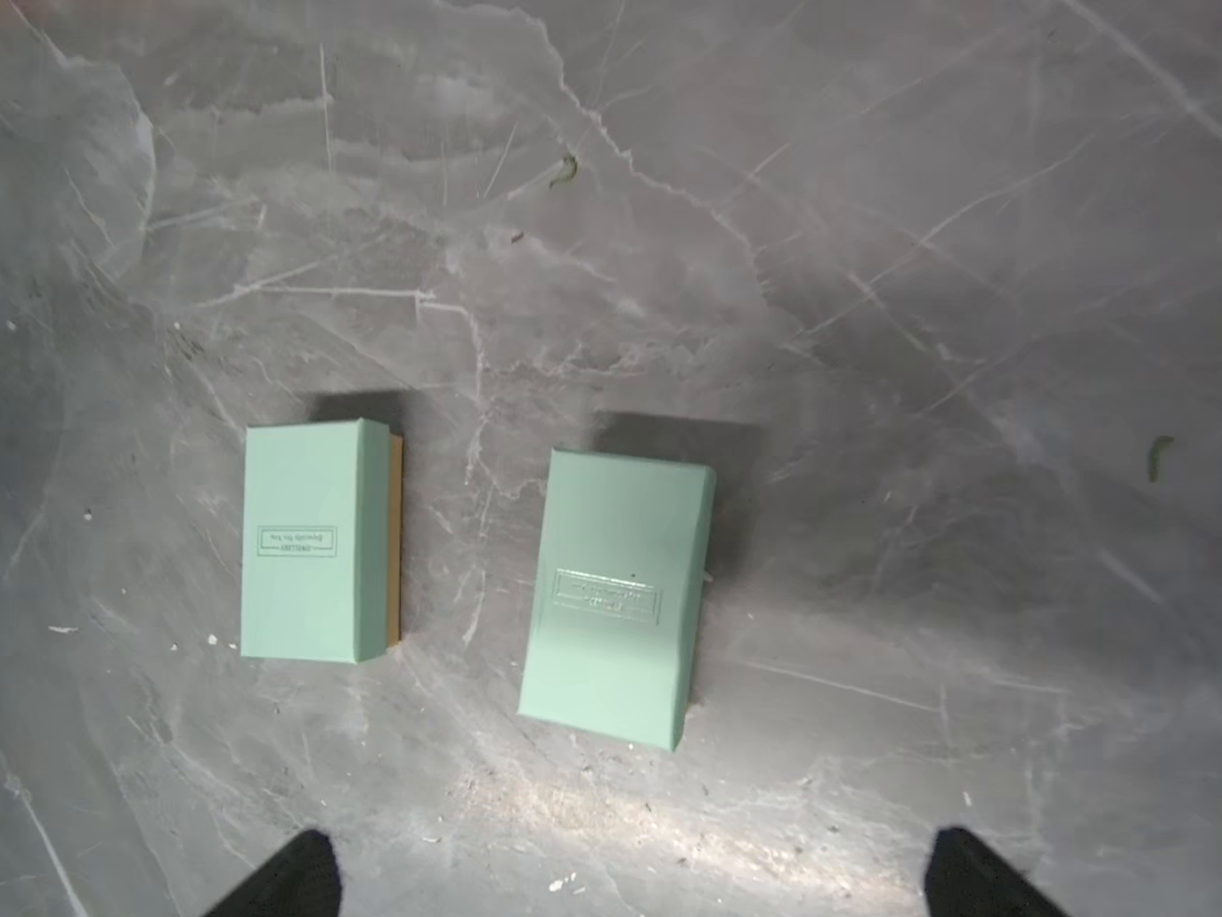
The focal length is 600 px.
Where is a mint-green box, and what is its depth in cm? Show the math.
Location: (616, 607)
Endpoints: (535, 588), (699, 609)
Size in the image = √((699 - 535)² + (609 - 588)²) = 165 px
Actual size ≈ 5.1 cm
Depth = focal length · actual size / size in the image = 600 · 5.1 / 165 = 18.5 cm
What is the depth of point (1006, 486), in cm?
17.8
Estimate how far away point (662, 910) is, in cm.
20.2
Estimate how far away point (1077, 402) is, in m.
0.17
